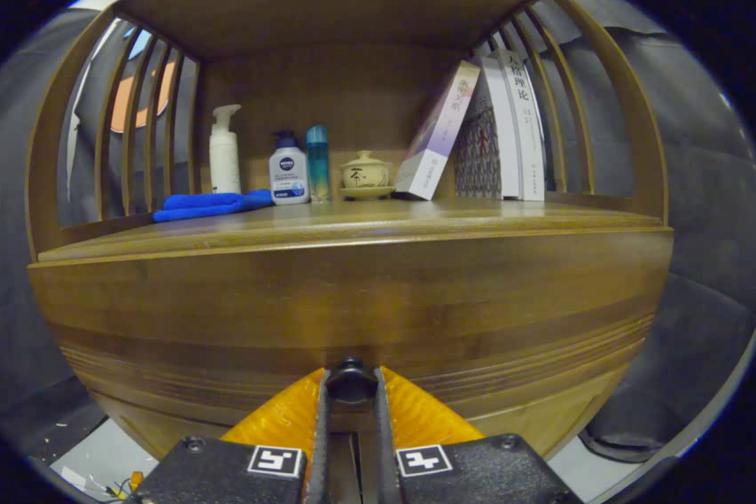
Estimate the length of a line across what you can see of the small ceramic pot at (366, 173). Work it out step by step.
Real size ≈ 7.8 cm
Edge pixels: (341, 170), (390, 167)
Apparent size = sqrt((390 - 341)^2 + (170 - 167)^2) = 49 px
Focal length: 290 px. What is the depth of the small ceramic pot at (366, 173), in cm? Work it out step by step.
Depth = focal length * real size / apparent size = 290 * 7.8 / 49 = 46.2 cm
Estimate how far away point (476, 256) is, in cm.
13.3
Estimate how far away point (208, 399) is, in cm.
15.7
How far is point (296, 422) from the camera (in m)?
0.096
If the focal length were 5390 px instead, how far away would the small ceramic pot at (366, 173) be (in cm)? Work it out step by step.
Depth = focal length * real size / apparent size = 5390 * 7.8 / 49 = 858.0 cm
